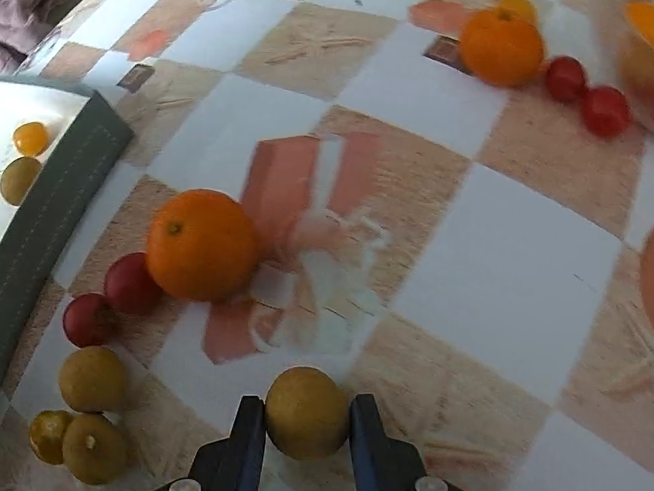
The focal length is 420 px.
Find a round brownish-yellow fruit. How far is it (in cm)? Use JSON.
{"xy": [305, 403], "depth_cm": 11.1}
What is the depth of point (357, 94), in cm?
16.3
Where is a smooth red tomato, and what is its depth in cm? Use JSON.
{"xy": [605, 110], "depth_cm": 11.7}
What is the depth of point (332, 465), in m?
0.126
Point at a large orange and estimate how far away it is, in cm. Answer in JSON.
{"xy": [203, 253], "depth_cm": 12.8}
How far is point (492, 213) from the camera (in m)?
0.134
